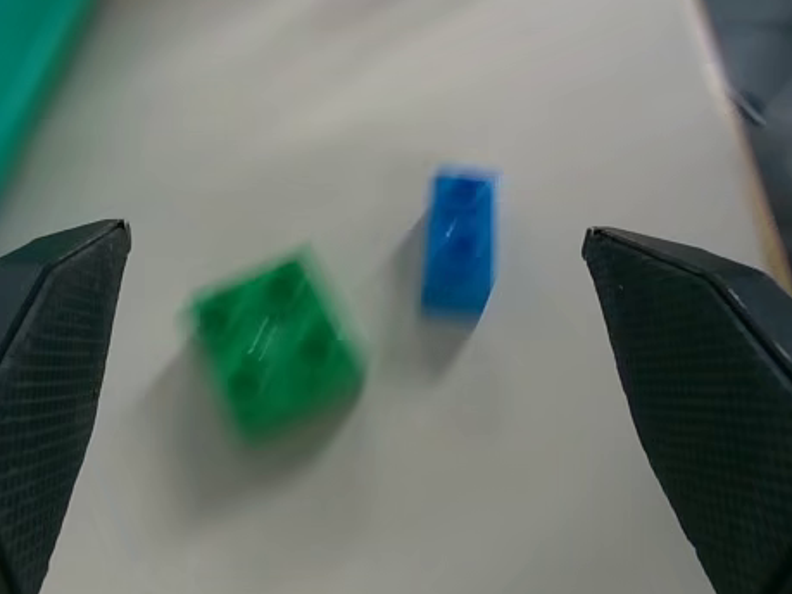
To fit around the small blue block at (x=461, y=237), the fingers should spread 1.7 centimeters.
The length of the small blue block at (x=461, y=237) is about 3.8 centimeters.
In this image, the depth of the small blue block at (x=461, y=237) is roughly 16.9 centimeters.
